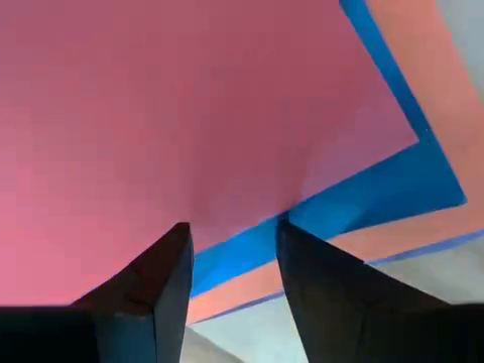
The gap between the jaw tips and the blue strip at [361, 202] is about 39 mm.
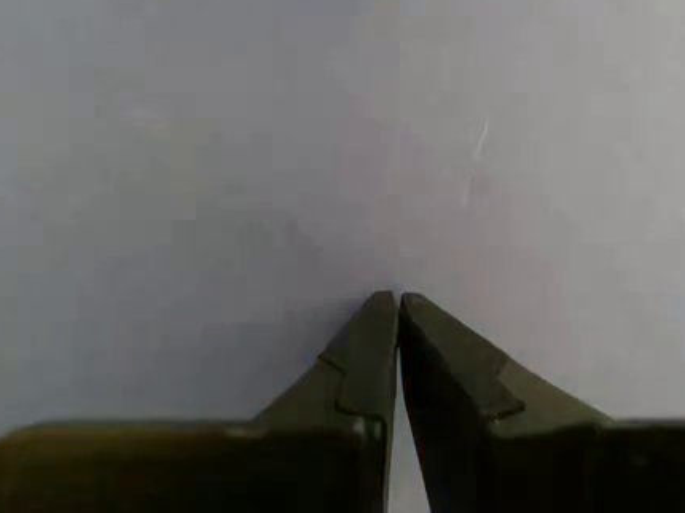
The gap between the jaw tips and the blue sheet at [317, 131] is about 43 mm.
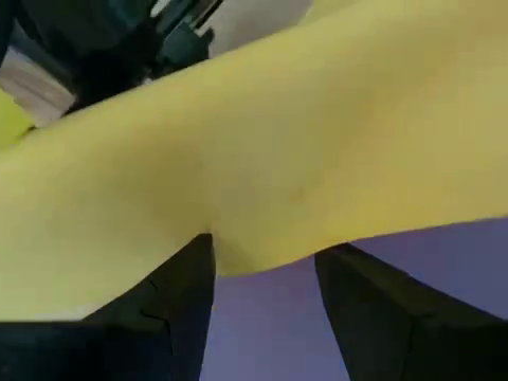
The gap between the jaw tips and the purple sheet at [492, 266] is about 102 mm.
